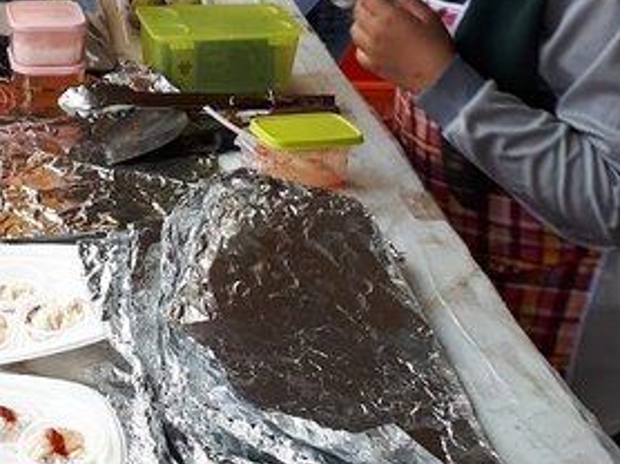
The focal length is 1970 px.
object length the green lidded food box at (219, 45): 0.6 ft
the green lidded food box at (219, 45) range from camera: 7.2 ft
